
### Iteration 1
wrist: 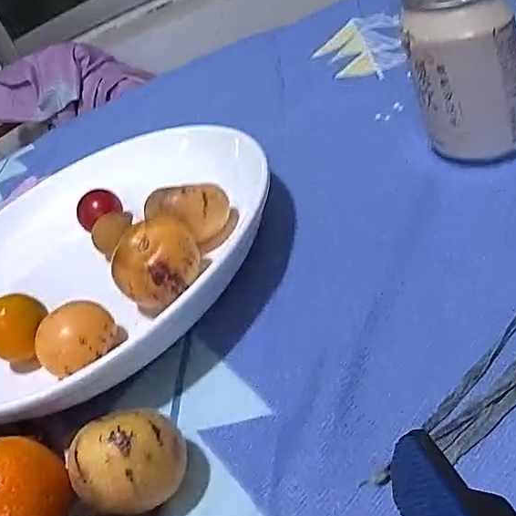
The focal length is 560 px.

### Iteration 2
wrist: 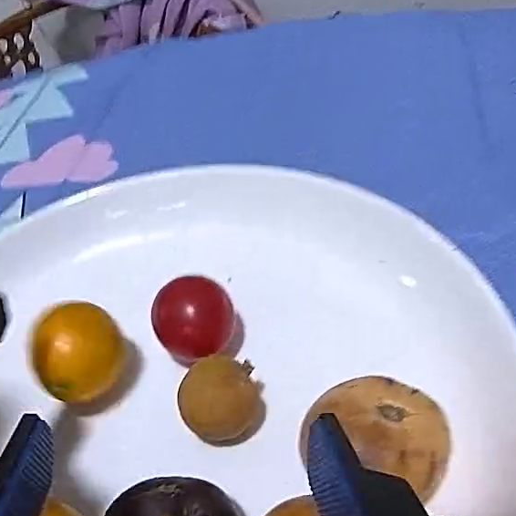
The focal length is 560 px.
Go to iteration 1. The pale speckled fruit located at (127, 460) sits 0.179 m from the camera.
